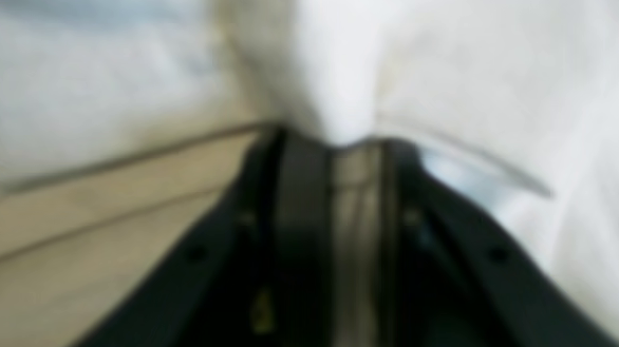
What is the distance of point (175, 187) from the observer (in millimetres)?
127

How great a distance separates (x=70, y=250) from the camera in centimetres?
13.0

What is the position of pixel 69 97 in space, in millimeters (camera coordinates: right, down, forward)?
(-49, -16, 125)

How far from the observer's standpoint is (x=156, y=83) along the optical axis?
0.412 feet

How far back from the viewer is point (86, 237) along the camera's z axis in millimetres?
130

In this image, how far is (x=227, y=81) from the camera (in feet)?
0.412

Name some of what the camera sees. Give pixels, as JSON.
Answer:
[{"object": "shirt", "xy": [348, 33]}]

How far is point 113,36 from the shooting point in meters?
0.126

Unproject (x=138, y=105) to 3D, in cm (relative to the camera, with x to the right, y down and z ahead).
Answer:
(-3.6, -1.4, 12.6)

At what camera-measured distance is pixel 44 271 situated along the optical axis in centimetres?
13.0

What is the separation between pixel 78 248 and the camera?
13.0cm
